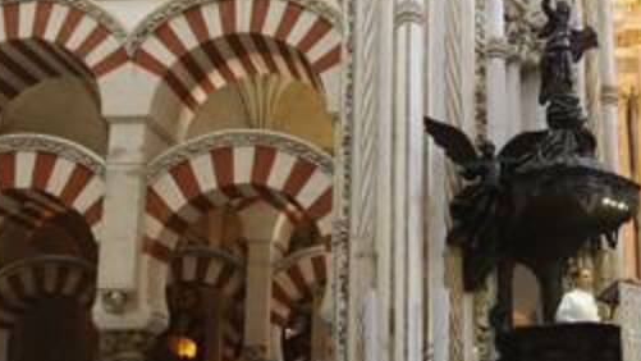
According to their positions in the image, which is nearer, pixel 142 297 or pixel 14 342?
pixel 142 297

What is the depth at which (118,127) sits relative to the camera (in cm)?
1062

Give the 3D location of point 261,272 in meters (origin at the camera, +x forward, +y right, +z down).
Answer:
(13.23, -0.75, 1.21)

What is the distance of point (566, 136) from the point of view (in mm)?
6879

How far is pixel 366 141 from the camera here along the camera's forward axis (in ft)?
27.5

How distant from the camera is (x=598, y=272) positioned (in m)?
9.13

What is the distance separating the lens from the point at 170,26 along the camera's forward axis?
10.8 metres

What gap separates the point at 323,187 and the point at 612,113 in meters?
3.16

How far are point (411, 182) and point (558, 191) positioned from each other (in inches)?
53.2

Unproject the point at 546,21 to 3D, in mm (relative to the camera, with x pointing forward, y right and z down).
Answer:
(8220, 1920, -1356)

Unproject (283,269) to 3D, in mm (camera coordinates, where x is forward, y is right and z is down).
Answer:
(13358, -472, 1194)

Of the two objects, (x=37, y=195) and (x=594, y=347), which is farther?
(x=37, y=195)

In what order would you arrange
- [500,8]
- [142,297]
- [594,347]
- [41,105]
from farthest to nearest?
[41,105], [142,297], [500,8], [594,347]

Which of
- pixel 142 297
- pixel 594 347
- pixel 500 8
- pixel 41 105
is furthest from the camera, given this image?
pixel 41 105

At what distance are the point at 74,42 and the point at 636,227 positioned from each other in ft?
36.6

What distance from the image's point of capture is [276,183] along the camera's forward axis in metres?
10.1

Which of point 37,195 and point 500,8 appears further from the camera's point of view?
point 37,195

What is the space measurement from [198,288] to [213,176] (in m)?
4.35

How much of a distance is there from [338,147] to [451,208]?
2.01 m

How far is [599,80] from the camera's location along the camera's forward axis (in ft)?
33.4

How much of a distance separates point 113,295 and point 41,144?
1812 mm

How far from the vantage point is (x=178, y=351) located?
14.2m

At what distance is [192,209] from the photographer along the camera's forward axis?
10.5 metres
